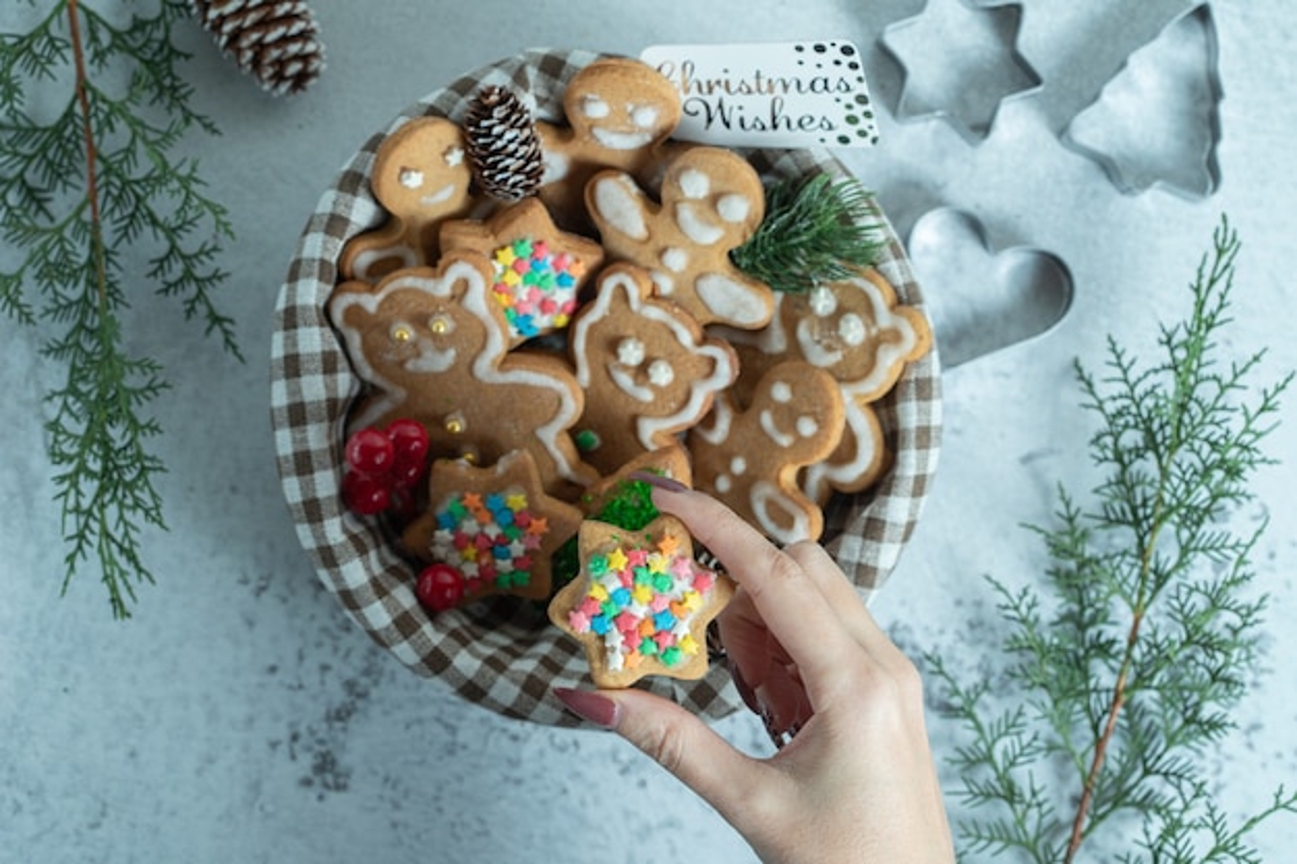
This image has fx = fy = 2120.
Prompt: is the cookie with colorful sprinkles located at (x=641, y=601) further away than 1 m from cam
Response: No.

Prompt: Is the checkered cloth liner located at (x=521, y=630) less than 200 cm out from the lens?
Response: Yes.

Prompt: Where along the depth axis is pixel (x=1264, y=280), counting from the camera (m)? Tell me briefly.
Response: The camera sees pixel (x=1264, y=280) at a depth of 0.842 m.

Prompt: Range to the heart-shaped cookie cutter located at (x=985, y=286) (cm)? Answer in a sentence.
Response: From the viewpoint of this photo, the heart-shaped cookie cutter located at (x=985, y=286) is 83.4 cm away.

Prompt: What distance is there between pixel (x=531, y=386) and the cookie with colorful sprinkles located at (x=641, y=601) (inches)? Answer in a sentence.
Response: distance from pixel (x=531, y=386) to the cookie with colorful sprinkles located at (x=641, y=601) is roughly 4.3 in

